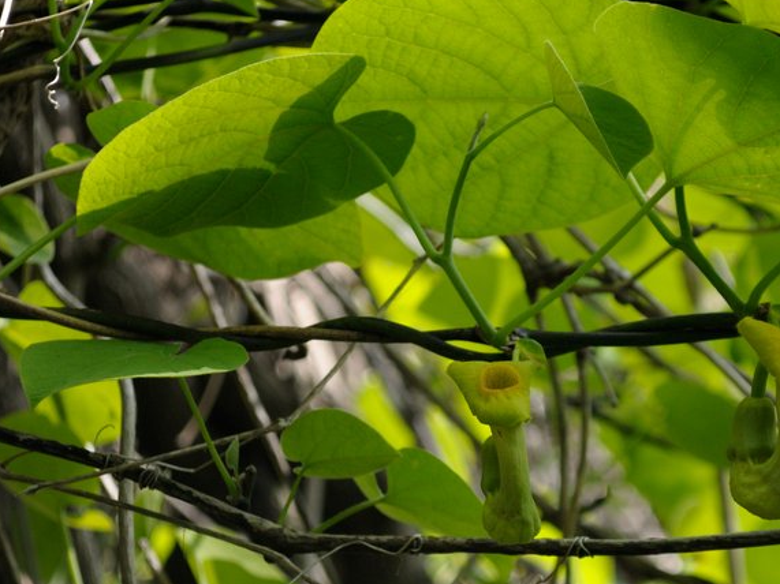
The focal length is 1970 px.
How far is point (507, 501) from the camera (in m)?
0.352
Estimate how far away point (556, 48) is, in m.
0.347
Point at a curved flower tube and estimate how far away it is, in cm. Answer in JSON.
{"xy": [776, 422], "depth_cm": 35.0}
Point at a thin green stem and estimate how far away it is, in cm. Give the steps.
Pixel: (426, 243)
Edges: (346, 128), (500, 344)
Span in pixels = √((500 − 346)² + (344 − 128)²) = 265 px
Real span ≈ 4.7 cm
Distance from the camera = focal length × real span / span in pixels = 1970 × 4.7 / 265 = 34.9 cm
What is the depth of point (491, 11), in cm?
34.0
